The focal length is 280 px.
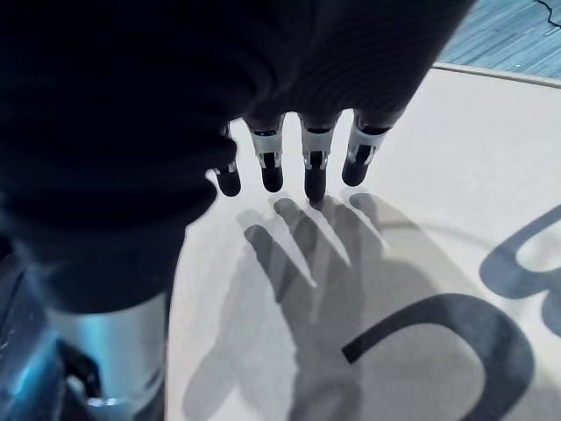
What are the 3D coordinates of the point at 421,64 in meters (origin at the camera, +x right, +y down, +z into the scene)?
(0.042, -0.044, 0.076)

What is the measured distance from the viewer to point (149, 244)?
2.59 inches

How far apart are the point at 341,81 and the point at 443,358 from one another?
11.2 centimetres

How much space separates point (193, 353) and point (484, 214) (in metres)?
0.164

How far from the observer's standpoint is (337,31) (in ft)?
0.207

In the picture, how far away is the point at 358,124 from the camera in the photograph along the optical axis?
0.113m

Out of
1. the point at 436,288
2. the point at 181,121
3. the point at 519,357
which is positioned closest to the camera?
the point at 181,121

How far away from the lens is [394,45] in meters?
0.067

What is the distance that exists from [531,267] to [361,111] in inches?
4.08

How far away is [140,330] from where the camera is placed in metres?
0.081

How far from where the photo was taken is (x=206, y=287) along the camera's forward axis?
0.167 m

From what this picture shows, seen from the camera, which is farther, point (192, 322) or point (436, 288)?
point (192, 322)

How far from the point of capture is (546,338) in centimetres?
10.5

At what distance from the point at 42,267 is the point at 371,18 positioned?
0.092m

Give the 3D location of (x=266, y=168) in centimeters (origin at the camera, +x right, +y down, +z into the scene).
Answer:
(-0.1, -2.9, 14.4)

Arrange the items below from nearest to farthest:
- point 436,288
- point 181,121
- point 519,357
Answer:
point 181,121 < point 519,357 < point 436,288

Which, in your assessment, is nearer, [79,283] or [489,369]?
[79,283]

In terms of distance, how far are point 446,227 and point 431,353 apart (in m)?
0.061

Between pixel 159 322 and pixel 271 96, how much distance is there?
75 millimetres

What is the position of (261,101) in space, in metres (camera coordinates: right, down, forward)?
(-0.002, -0.033, 0.073)

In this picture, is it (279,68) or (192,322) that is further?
(192,322)

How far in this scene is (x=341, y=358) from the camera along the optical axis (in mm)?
125

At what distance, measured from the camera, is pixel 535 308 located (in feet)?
0.366
